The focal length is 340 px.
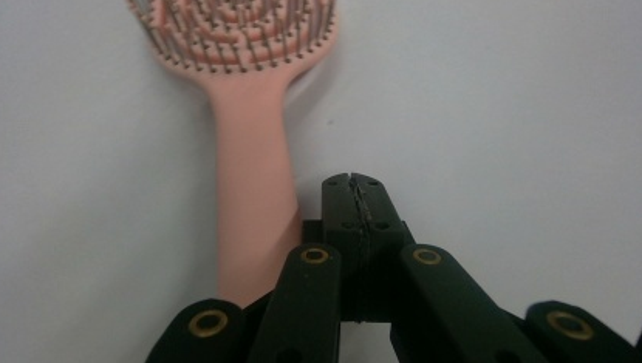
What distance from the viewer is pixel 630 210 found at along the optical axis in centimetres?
12.7

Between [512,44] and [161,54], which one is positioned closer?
[161,54]

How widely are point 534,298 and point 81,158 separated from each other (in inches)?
6.76

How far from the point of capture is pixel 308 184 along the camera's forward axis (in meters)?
0.125

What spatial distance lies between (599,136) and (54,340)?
0.213 metres

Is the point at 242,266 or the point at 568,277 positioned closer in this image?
the point at 242,266

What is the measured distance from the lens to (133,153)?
4.92 inches

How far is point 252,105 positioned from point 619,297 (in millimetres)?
142

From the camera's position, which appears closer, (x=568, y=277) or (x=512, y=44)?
(x=568, y=277)

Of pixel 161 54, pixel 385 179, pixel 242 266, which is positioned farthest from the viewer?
pixel 385 179

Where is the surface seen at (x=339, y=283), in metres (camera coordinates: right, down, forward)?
(0.004, 0.019, 0.064)

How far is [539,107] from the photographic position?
13.7 cm

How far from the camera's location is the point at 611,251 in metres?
0.123

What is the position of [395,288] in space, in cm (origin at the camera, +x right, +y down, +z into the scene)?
(1.7, 2.4, 7.5)

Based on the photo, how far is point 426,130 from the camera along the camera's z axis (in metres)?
0.132

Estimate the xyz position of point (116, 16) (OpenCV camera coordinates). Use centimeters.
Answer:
(-8.6, -6.9, 13.9)

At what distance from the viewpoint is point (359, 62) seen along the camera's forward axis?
0.455 ft

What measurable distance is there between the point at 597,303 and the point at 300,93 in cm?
13.2

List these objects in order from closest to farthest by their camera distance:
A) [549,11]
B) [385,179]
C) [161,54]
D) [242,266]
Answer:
1. [242,266]
2. [161,54]
3. [385,179]
4. [549,11]

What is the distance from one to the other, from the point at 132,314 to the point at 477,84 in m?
0.156

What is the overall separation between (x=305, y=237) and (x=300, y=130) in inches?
2.17

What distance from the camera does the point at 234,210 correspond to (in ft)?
0.289

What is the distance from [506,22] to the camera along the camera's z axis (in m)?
0.148
